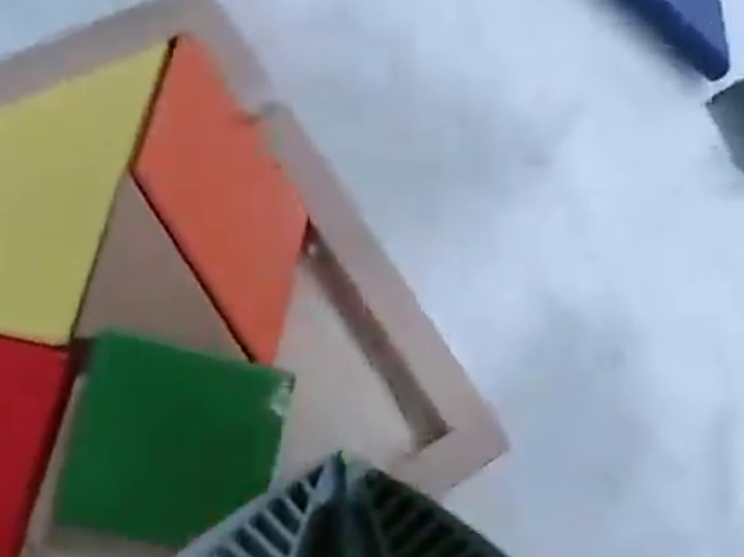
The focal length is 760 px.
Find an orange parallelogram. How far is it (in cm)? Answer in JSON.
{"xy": [221, 194], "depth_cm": 14.8}
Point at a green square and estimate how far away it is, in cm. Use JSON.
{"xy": [164, 438], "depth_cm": 13.6}
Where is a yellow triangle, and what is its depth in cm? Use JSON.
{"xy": [0, 212], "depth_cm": 14.1}
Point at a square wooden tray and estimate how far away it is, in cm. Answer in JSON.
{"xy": [404, 371], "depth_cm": 15.1}
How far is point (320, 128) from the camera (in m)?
0.169
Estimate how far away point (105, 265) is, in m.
0.141
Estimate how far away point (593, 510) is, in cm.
15.9
